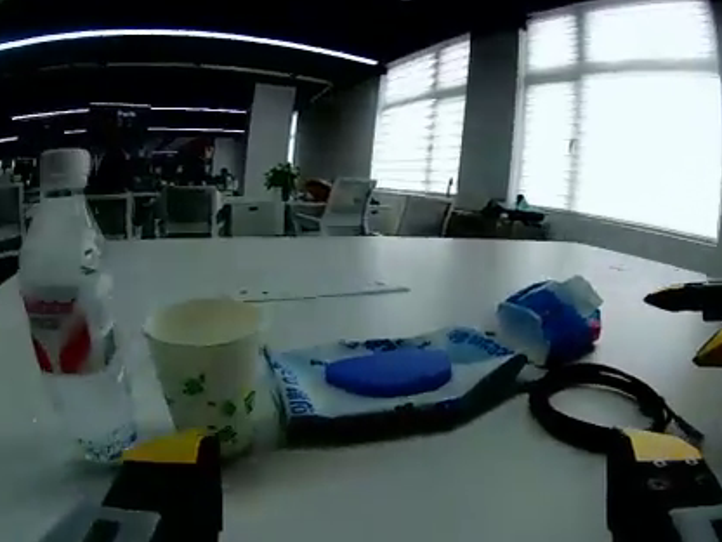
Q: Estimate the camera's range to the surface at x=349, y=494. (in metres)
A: Looks like 0.18 m.
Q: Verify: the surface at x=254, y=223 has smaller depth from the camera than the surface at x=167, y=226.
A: No.
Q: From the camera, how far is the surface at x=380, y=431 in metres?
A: 0.24 m.
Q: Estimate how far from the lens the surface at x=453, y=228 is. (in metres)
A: Depth: 2.76 m.
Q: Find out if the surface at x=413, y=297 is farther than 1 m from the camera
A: No.
